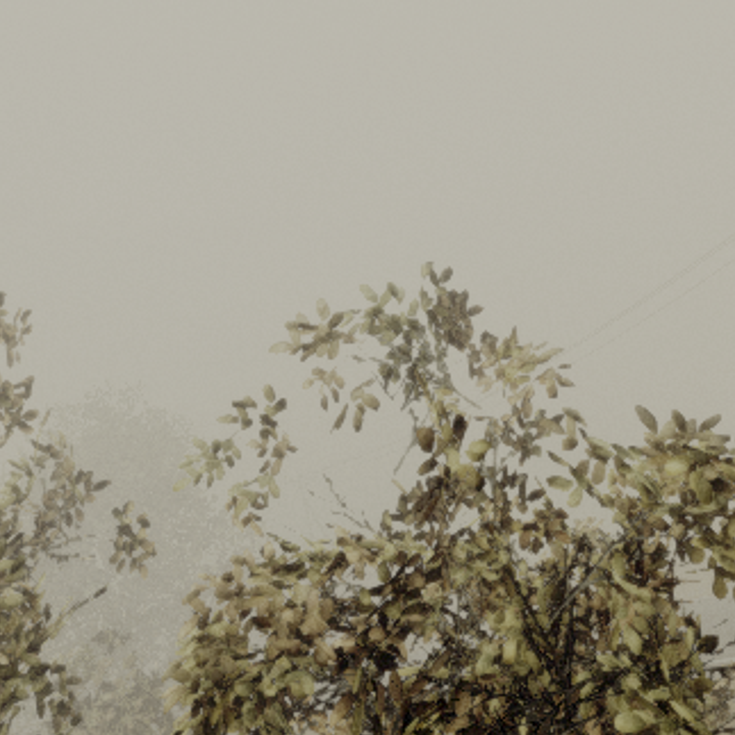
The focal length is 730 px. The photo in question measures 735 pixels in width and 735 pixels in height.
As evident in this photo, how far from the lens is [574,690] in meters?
2.77

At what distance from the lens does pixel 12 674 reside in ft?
13.8

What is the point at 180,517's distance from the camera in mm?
28009

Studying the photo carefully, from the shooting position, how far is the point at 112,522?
2940cm

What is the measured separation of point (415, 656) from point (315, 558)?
112 ft

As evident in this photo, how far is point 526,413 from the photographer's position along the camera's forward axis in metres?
4.25

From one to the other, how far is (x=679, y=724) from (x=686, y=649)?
290 mm

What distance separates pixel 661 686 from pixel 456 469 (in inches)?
49.7

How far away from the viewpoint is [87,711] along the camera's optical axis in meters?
15.0

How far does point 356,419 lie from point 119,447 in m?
26.9

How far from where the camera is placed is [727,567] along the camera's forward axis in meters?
2.65

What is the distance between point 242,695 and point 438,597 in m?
0.98

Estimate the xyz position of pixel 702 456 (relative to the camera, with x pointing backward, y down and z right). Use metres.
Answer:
(-2.30, 0.26, 1.03)

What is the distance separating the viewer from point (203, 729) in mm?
3413

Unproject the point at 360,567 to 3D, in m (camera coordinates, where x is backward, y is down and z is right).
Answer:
(-3.30, 0.86, -0.03)

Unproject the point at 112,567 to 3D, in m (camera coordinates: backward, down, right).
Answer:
(-28.98, 7.58, -9.88)

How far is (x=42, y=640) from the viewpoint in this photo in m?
4.77

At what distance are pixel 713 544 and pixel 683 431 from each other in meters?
0.46
